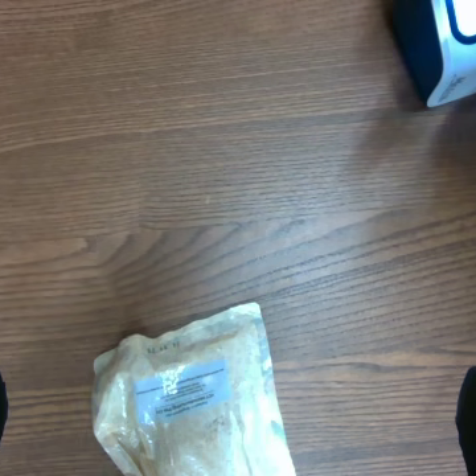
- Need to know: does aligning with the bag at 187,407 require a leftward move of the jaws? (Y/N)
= Y.
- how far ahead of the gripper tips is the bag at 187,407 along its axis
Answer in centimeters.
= 16.6
